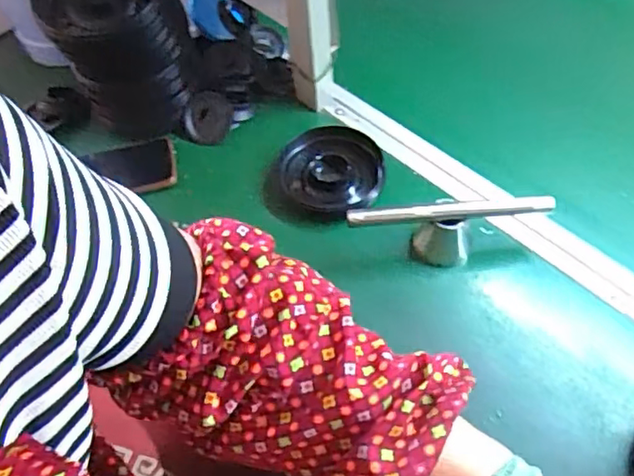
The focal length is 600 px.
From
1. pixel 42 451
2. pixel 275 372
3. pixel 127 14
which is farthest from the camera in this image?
pixel 127 14

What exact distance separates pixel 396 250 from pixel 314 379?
311 mm

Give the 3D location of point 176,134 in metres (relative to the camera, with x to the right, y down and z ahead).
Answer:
(-0.174, -0.128, 0.745)

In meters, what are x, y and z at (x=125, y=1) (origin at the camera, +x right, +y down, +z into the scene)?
(-0.209, -0.258, 0.656)

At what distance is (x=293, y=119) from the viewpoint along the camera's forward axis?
76.1cm

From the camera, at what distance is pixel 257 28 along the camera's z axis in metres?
0.813

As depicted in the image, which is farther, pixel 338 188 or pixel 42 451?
pixel 338 188

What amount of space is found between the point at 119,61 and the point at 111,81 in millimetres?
28

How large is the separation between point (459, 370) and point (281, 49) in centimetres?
57.0

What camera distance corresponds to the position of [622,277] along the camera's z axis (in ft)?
2.006

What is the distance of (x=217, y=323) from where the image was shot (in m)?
0.339

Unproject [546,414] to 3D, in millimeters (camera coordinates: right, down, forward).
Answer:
(208, 160, 547)

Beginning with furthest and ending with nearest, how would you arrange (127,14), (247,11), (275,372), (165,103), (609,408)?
(247,11)
(165,103)
(127,14)
(609,408)
(275,372)

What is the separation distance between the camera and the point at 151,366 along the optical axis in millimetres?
328

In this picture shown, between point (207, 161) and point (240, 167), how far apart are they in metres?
0.045

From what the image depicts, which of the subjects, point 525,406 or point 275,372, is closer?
point 275,372

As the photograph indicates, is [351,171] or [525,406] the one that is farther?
[351,171]

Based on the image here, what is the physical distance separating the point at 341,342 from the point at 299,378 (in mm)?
32

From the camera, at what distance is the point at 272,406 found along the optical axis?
35.4 centimetres

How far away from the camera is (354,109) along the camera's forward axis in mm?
759

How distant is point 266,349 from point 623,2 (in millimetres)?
790

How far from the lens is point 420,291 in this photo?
618mm

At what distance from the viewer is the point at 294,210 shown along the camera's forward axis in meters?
0.678
